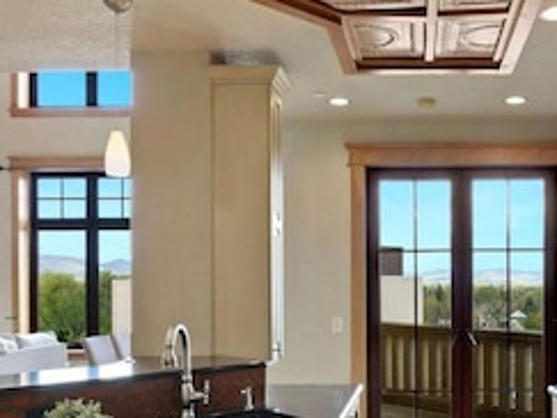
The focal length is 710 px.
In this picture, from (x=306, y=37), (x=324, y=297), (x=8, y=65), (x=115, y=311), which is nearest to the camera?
(x=306, y=37)

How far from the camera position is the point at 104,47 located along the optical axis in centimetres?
421

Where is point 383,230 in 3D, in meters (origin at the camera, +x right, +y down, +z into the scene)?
(0.83, 0.17, 5.50)

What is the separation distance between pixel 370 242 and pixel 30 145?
5511 millimetres

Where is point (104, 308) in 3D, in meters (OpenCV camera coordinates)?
(-2.10, 1.28, 9.25)

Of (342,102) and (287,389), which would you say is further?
(342,102)

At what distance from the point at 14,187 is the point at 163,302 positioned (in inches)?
231

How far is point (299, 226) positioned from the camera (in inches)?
221

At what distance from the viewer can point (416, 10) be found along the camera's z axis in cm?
286

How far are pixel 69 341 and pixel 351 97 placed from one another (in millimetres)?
5728

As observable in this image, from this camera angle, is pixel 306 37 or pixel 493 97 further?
pixel 493 97

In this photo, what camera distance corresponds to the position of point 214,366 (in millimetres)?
3551

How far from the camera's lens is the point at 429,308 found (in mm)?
5360

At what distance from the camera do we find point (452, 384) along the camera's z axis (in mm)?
5240

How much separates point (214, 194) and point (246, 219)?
23cm

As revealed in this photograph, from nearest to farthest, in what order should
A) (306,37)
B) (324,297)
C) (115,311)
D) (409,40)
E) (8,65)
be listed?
(409,40), (306,37), (8,65), (324,297), (115,311)

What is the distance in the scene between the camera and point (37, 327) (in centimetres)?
929

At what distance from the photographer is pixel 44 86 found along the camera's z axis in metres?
9.77

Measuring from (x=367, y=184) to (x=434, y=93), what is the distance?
1.05m

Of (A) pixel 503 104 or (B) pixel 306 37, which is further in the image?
(A) pixel 503 104

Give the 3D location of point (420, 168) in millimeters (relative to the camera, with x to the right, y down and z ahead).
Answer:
(1112, -306, 5491)

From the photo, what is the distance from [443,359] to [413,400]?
0.40 m

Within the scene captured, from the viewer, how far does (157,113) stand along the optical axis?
14.1 feet
